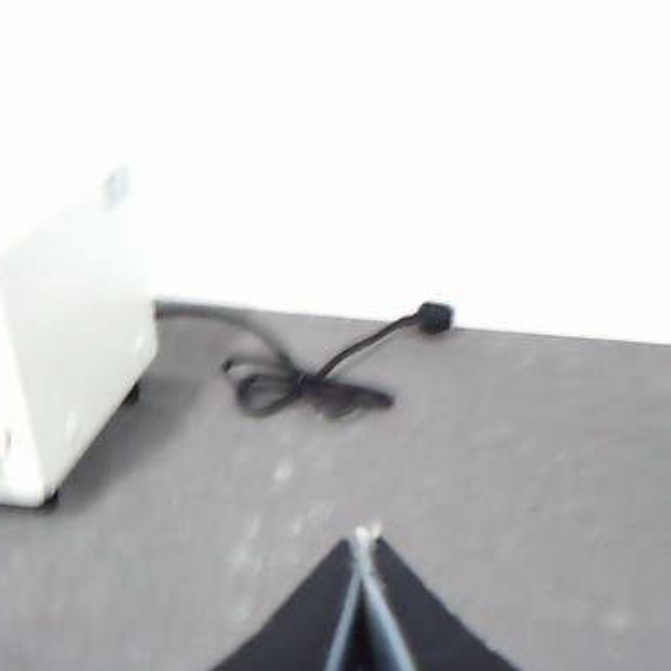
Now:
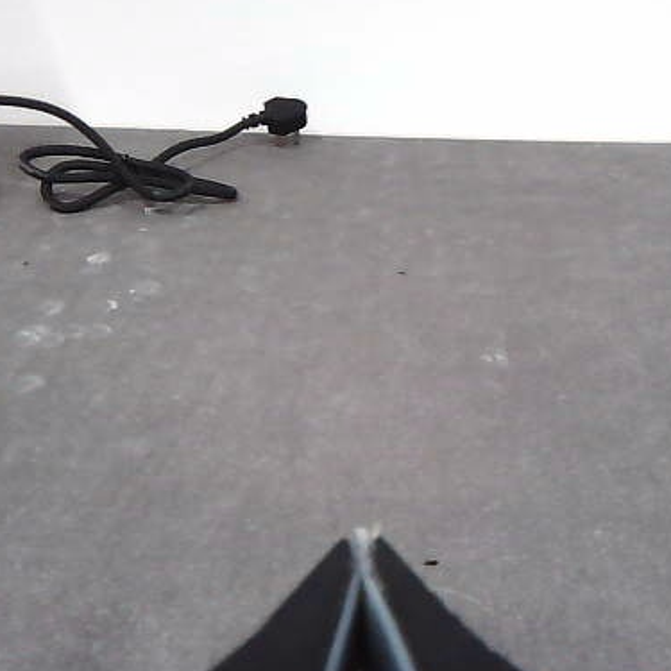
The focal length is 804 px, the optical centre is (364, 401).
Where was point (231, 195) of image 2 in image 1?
[388, 401]
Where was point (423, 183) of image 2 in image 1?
[555, 394]
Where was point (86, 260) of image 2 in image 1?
[272, 473]
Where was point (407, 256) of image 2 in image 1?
[538, 488]
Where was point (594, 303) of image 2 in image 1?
out of view
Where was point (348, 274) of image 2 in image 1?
[487, 506]
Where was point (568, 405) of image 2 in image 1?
out of view
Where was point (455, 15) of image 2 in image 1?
[594, 238]
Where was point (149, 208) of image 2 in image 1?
[320, 414]
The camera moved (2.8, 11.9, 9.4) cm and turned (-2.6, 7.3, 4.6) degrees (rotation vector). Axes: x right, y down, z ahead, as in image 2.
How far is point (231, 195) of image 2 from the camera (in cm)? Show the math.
In image 1: (388, 401)
Lens distortion: small
Without the rotation = (388, 401) rotated by (2.6, -7.3, -4.6) degrees = (284, 367)
Parallax in y = 367 - 195 = 172 px
Pixels from centre = 367 - 401 = -34 px
Depth = (focal length * move down - pixels from centre * move ahead) / parallax = (804 * 11.9 - (-34) * 9.4) / 172 = (9567.6 - (-319.6)) / 172 = 9887.2 / 172 = 57.5 cm
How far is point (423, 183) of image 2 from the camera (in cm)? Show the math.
In image 1: (555, 394)
Lens distortion: small
Without the rotation = (555, 394) rotated by (2.6, -7.3, -4.6) degrees = (447, 347)
Parallax in y = 347 - 183 = 164 px
Pixels from centre = 347 - 401 = -54 px
Depth = (focal length * move down - pixels from centre * move ahead) / parallax = (804 * 11.9 - (-54) * 9.4) / 164 = (9567.6 - (-507.6)) / 164 = 10075.2 / 164 = 61.4 cm
